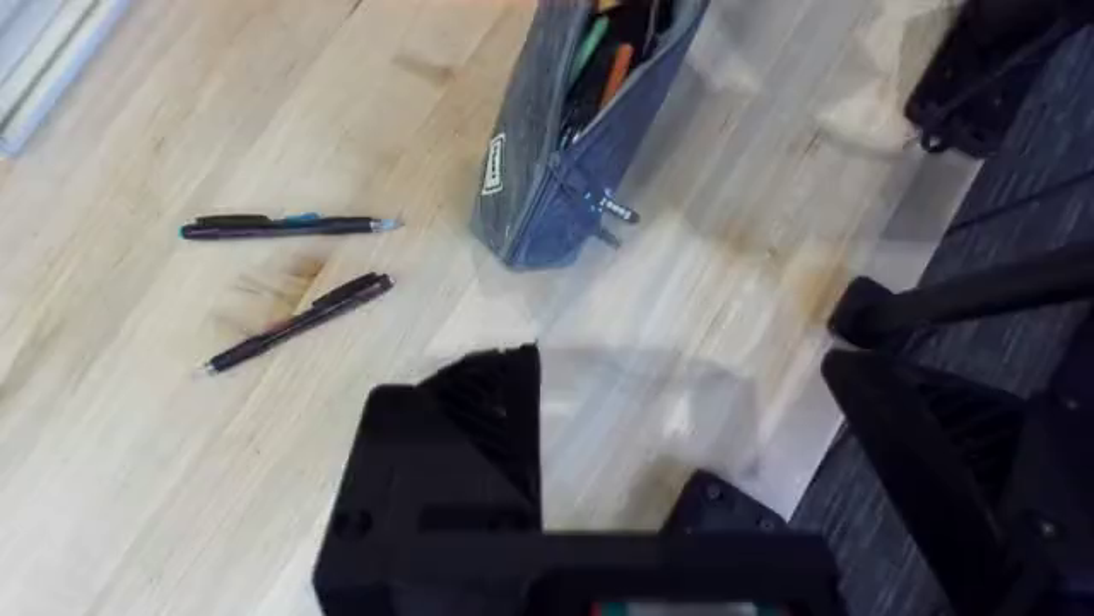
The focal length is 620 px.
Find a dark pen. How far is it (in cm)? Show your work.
Location: (363, 290)
Edge pixels: (205, 369), (388, 277)
Apparent size = sqrt((388 - 205)**2 + (369 - 277)**2) = 205 px
Physical size ~ 13.3 cm
Depth = focal length * physical size / apparent size = 620 * 13.3 / 205 = 40.2 cm
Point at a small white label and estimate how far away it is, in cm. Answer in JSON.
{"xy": [491, 182], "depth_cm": 39.3}
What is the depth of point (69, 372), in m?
0.413
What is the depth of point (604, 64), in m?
0.418
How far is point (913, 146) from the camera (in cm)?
45.4
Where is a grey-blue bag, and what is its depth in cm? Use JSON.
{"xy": [544, 202], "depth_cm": 35.8}
